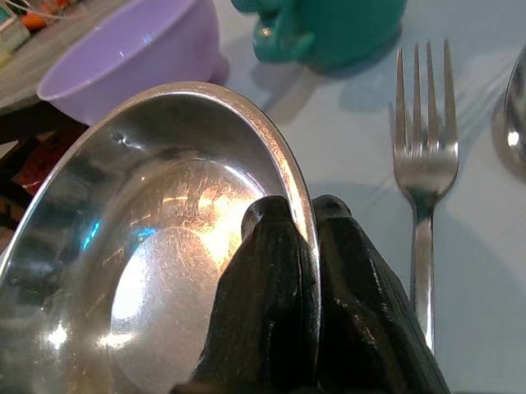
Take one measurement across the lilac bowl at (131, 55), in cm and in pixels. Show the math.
Real size ≈ 13.3 cm
Endpoints: (37, 91), (217, 23)
Size in pixels = sqrt((217 - 37)^2 + (91 - 23)^2) = 192 px
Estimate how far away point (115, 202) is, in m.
0.167
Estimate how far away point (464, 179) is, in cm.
12.1
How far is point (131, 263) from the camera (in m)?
0.155
